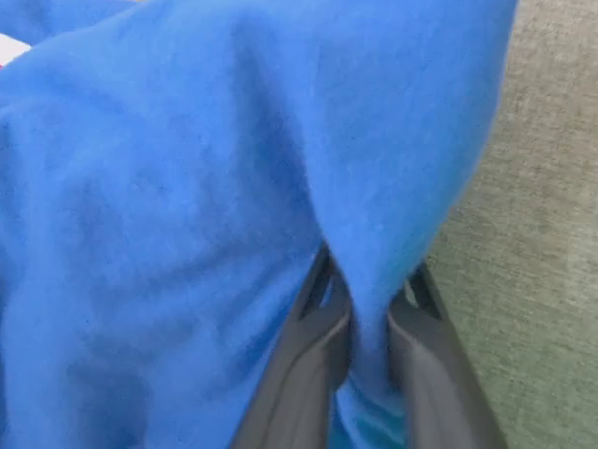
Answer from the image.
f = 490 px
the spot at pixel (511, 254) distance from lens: 0.13m
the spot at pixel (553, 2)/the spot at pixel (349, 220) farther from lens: The spot at pixel (553, 2)
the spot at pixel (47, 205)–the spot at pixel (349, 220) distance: 0.08m
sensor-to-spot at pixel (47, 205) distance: 0.12m
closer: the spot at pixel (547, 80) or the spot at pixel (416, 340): The spot at pixel (416, 340)
